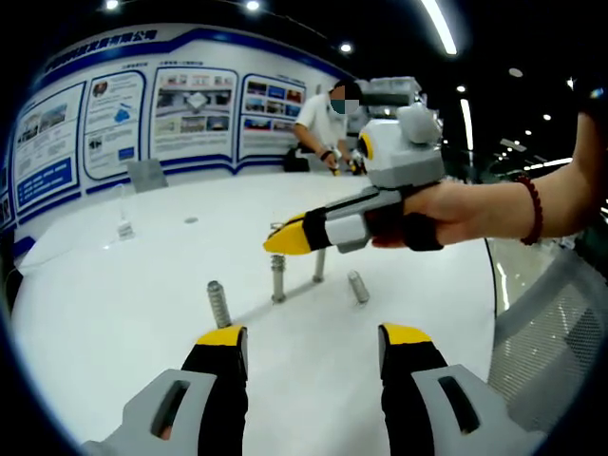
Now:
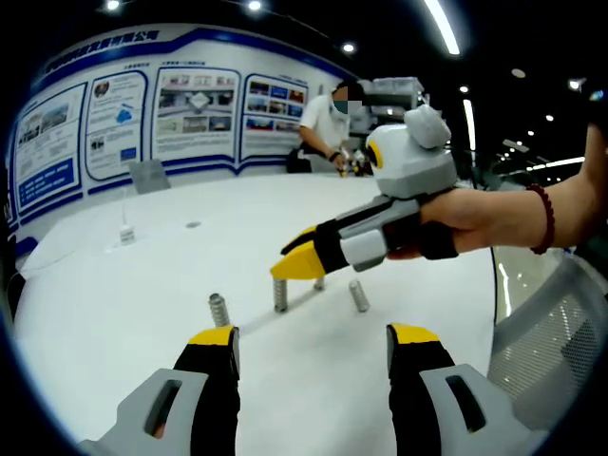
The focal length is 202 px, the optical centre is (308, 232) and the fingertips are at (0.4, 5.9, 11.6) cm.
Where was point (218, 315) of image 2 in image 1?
[217, 304]
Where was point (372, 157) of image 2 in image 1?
[365, 150]
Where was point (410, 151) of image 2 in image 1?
[399, 144]
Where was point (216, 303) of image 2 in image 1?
[214, 290]
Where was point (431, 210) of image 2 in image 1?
[415, 201]
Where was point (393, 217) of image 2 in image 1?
[376, 204]
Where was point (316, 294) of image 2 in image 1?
[315, 285]
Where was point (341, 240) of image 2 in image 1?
[326, 222]
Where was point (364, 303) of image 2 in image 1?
[364, 294]
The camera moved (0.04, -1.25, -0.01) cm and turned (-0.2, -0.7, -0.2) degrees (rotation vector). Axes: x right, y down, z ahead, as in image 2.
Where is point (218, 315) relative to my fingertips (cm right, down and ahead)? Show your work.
In image 1: (217, 304)
Lens distortion: too large to triangulate
Depth by eye ≈ 16.1 cm
Right of the camera ≈ -8.3 cm
Down from the camera ≈ 7.6 cm
From the fingertips = (right, down, depth) − fingertips = (-8.3, 7.6, 16.1) − (0.4, 5.9, 11.6) = (-8.7, 1.7, 4.5) cm
Between the fingers? no
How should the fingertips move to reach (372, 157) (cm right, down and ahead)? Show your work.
In image 1: (365, 150)
Lens distortion: too large to triangulate
Depth by eye ≈ 16.5 cm
Right of the camera ≈ 5.7 cm
Down from the camera ≈ -6.8 cm
From the fingertips = (right, down, depth) − fingertips = (5.7, -6.8, 16.5) − (0.4, 5.9, 11.6) = (5.3, -12.7, 4.9) cm
Between the fingers? no
